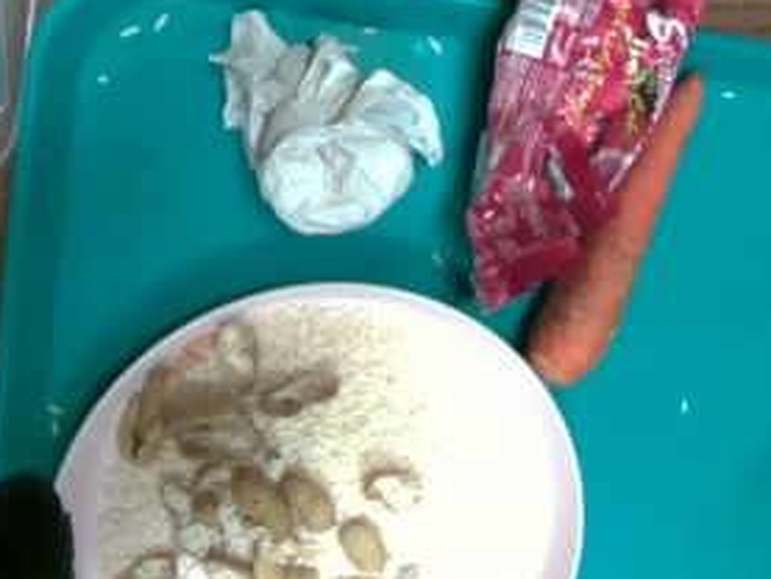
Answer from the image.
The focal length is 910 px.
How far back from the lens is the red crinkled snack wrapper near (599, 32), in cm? The estimated depth of the red crinkled snack wrapper near (599, 32) from the camera is 31.8 cm.
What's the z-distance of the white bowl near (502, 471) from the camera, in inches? In this image, the depth of the white bowl near (502, 471) is roughly 13.4 in.
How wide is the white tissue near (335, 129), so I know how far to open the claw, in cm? In reality, the white tissue near (335, 129) is 7.1 cm wide.
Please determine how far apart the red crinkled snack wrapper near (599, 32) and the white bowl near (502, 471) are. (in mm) As the crow flies, the red crinkled snack wrapper near (599, 32) to the white bowl near (502, 471) is 166 mm.
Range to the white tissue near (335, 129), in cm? The camera sees the white tissue near (335, 129) at a depth of 29.8 cm.
